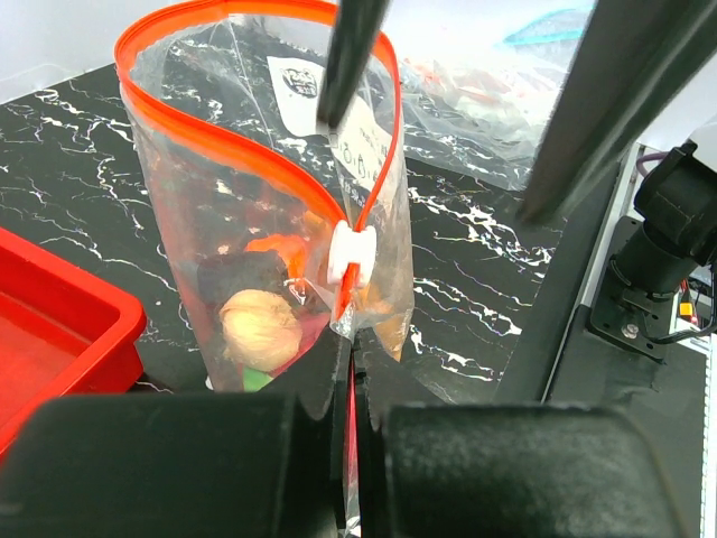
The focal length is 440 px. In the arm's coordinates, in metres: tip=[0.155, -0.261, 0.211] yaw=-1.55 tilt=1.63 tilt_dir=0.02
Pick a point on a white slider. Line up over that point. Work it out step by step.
White slider: at (353, 253)
Going straight down, the gripper lands at: (330, 504)
Offset right in the image: about -0.004 m
Offset up in the image: about -0.013 m (measured parallel to the ground, though from here the point appears above the landing spot)
Image right, in the arm's axes = (cos(yaw), sin(yaw)) = (cos(-1.55), sin(-1.55)) = (0.021, -1.000)
Image up, in the arm's axes = (-sin(yaw), cos(yaw)) = (1.000, 0.021)
Move = offset right * image right + offset up * image up = -0.004 * (0.021, -1.000) + (-0.013) * (1.000, 0.021) = (-0.013, 0.004) m
Goal = tip + move = (0.155, -0.261) + (-0.013, 0.004) = (0.142, -0.257) m
Length of the move = sqrt((-0.013)^2 + 0.004^2) = 0.014 m
Lined up before the move (within 0.02 m)? 0.014 < 0.02, so yes
